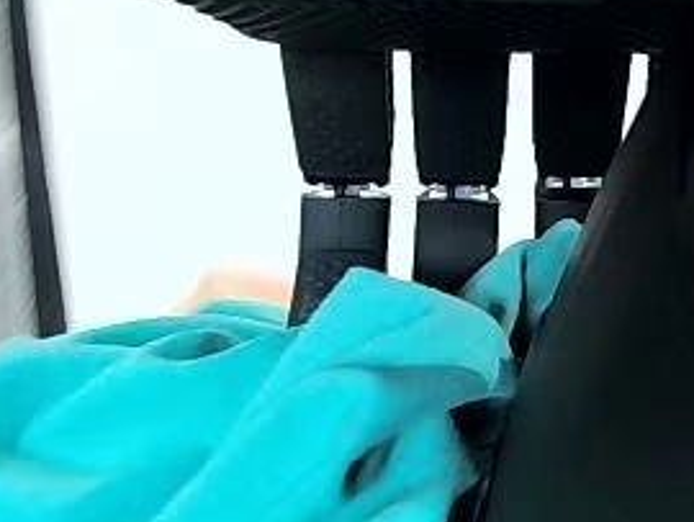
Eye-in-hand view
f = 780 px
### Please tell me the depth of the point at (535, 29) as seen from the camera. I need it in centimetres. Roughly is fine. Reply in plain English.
Along the camera's viewing axis, the point at (535, 29) is 8 centimeters out.

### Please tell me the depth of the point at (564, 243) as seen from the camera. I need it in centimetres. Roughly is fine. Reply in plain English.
Along the camera's viewing axis, the point at (564, 243) is 11 centimeters out.

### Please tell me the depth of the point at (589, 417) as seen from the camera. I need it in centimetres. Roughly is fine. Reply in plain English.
Along the camera's viewing axis, the point at (589, 417) is 7 centimeters out.

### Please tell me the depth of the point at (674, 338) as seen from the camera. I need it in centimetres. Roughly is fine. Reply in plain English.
Along the camera's viewing axis, the point at (674, 338) is 6 centimeters out.

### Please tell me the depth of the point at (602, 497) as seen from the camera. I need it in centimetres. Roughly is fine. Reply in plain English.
Along the camera's viewing axis, the point at (602, 497) is 7 centimeters out.

